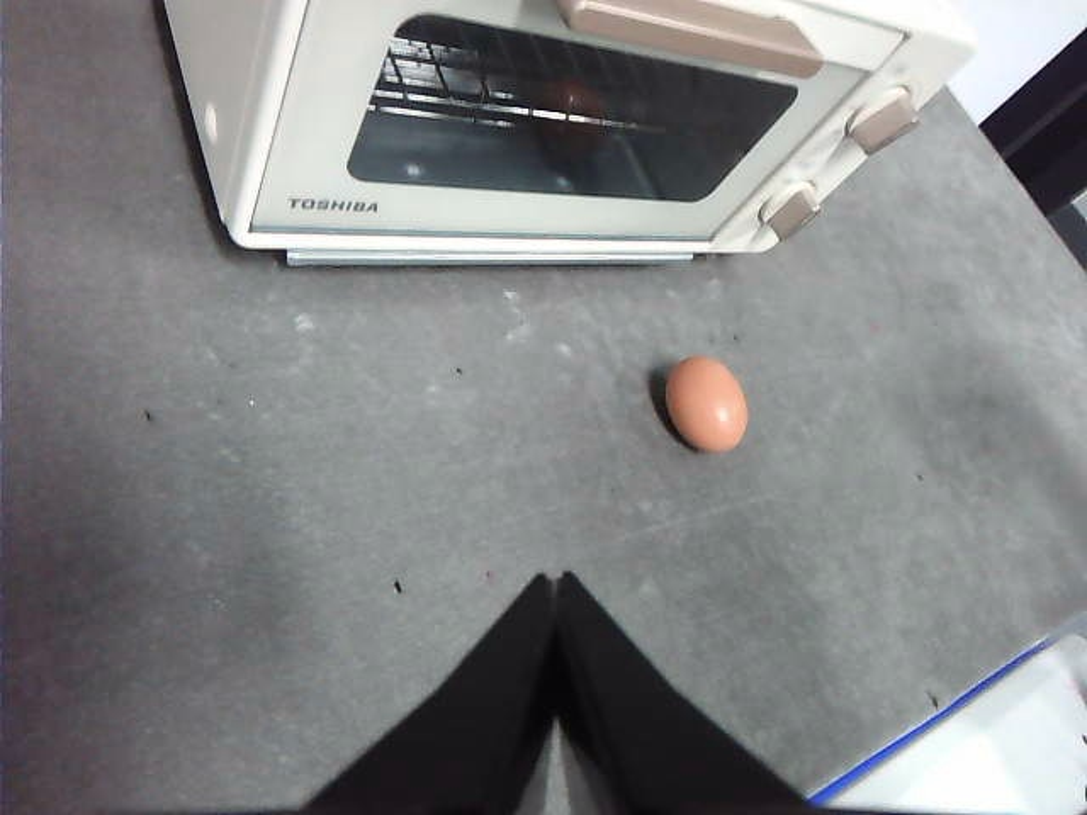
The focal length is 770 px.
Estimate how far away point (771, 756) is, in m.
0.38
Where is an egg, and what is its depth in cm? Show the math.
Location: (704, 394)
Edge pixels: (707, 357), (707, 450)
Apparent span = 450 - 357 = 93 px
Physical span: about 5.6 cm
Distance from the camera = focal length * physical span / apparent span = 770 * 5.6 / 93 = 46.4 cm
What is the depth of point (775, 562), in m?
0.45
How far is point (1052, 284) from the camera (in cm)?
85.6
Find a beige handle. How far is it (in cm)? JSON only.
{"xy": [704, 29], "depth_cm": 29.3}
